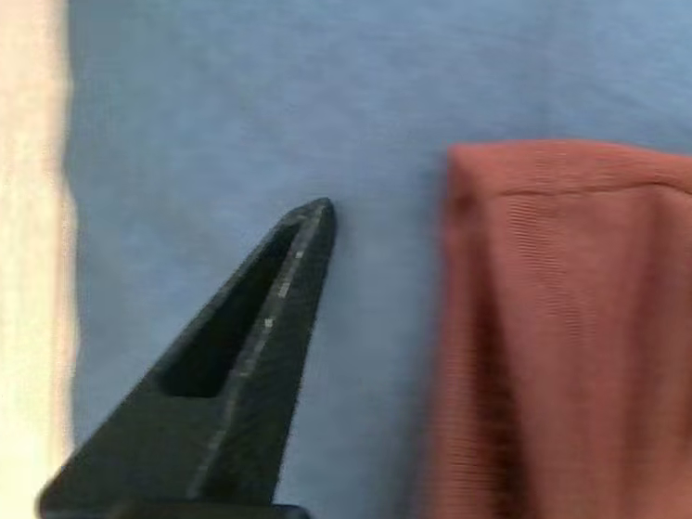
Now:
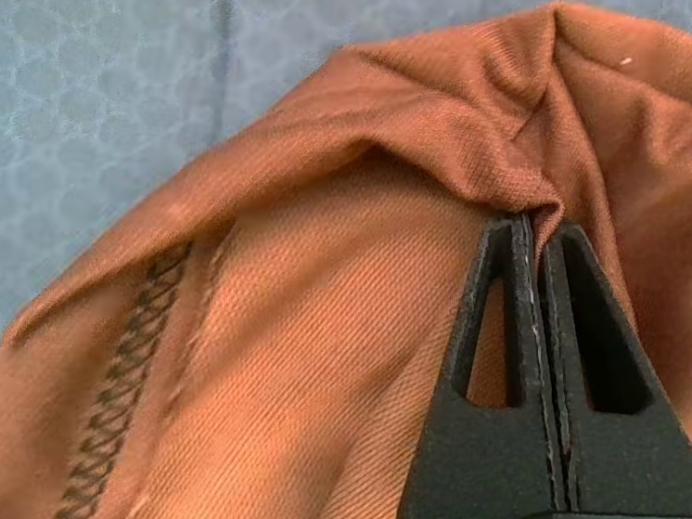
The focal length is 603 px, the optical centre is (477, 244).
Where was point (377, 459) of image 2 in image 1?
out of view
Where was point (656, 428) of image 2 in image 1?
on the gripper
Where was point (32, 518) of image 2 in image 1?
out of view
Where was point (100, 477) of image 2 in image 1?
out of view
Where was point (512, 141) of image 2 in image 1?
out of view
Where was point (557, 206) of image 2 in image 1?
out of view
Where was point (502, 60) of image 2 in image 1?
out of view
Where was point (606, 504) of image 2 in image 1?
on the gripper
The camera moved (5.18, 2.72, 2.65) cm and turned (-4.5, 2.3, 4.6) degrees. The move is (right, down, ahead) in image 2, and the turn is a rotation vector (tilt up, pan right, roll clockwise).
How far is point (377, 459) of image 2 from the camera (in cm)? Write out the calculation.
Match in image 1: out of view, so can't triangulate
Estimated depth ≈ 11.2 cm
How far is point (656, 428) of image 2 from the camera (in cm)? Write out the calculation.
Match in image 1: it moves with the camera, so can't triangulate
Estimated depth ≈ 7.9 cm
